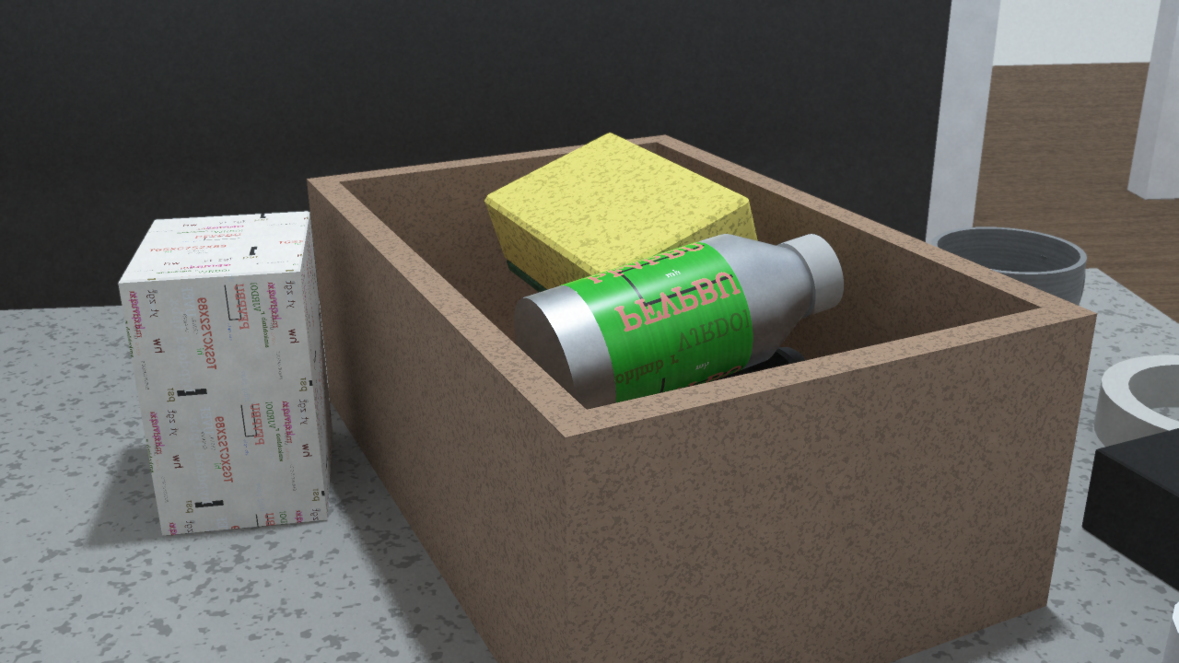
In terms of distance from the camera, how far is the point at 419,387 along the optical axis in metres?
0.444

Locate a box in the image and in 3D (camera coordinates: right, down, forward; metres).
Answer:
(230, 371), at (-0.145, 0.016, 0.468)

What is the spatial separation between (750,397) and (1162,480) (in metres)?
0.213

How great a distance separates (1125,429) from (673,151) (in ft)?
0.852

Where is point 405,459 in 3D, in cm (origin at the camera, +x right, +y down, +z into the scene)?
(-7.7, 5.4, 48.4)

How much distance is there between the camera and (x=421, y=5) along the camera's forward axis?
3.315ft

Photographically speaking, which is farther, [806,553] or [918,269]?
[918,269]

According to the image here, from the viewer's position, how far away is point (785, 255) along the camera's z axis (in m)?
0.431

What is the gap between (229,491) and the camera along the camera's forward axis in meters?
0.489

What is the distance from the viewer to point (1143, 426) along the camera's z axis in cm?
53.2

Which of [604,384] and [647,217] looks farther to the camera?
[647,217]

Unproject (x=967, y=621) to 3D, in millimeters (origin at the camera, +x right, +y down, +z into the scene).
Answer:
(138, 106, 424)

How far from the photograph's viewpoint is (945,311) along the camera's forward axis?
44.6 cm

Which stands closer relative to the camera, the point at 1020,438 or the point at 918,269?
the point at 1020,438

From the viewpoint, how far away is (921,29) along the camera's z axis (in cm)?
105.7

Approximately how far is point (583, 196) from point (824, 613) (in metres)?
0.208

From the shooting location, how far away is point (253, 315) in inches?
18.16

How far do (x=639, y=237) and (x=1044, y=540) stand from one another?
0.190 meters
